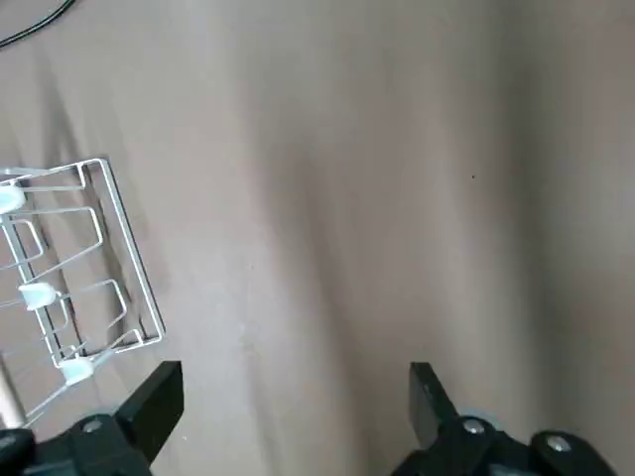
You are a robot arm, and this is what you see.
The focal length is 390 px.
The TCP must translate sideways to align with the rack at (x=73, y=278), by twelve inches to the left.
